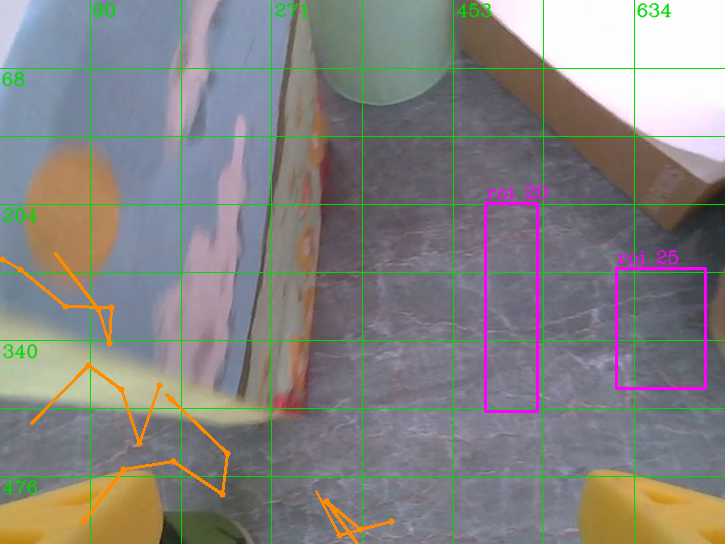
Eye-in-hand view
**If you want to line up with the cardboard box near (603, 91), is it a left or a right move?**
right

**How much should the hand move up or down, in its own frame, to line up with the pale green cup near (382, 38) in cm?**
up by 8 cm

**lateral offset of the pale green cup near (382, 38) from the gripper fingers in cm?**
right by 1 cm

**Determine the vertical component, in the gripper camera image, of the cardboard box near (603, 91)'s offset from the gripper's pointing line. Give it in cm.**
up by 5 cm

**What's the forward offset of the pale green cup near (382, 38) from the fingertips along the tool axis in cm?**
30 cm

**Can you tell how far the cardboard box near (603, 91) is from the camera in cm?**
30 cm

